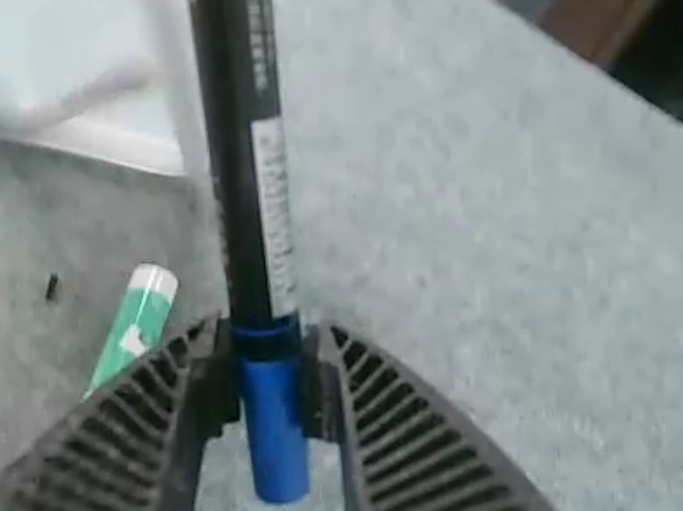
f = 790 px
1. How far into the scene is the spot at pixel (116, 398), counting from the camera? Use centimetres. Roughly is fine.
About 11 cm from the camera.
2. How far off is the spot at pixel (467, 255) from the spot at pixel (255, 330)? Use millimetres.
Best guess: 278 mm.
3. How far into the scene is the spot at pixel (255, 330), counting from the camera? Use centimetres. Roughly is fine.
Its depth is about 13 cm.
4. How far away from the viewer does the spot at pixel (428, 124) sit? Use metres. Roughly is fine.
Looks like 0.45 m.
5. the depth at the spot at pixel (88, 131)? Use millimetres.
It's 378 mm away.
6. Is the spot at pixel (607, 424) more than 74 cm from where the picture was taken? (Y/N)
N
